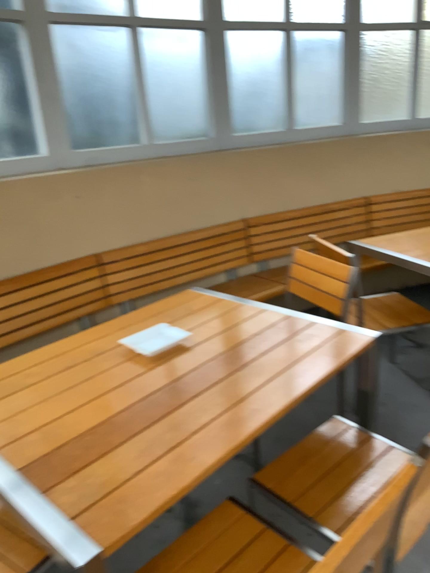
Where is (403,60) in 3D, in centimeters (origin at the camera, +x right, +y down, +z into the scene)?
(146, -170, 372)

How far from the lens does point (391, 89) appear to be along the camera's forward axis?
3.77 m

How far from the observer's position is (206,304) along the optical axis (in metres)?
1.97

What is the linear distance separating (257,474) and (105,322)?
2.71ft

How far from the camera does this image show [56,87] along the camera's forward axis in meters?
2.59

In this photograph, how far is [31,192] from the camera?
2.42 m

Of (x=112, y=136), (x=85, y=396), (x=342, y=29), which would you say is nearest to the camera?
(x=85, y=396)

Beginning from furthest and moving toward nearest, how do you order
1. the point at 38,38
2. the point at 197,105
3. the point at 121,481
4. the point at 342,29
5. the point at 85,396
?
the point at 342,29 > the point at 197,105 > the point at 38,38 > the point at 85,396 > the point at 121,481

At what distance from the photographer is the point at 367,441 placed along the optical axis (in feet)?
5.05

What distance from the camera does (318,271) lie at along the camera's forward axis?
2160 mm

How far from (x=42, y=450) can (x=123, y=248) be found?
5.83 ft

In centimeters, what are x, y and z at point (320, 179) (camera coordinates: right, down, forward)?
(80, -76, 362)

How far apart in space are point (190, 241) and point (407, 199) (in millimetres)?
1946

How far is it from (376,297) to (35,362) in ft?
6.08

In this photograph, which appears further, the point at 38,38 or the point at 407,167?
the point at 407,167

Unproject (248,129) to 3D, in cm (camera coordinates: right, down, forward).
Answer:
(24, -106, 338)

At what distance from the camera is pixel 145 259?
2.89m

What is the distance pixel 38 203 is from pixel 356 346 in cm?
172

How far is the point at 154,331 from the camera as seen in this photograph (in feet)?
5.68

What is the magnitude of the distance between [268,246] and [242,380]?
2151 millimetres

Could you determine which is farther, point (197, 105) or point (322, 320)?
point (197, 105)

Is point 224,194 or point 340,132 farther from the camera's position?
point 340,132

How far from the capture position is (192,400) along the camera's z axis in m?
1.32
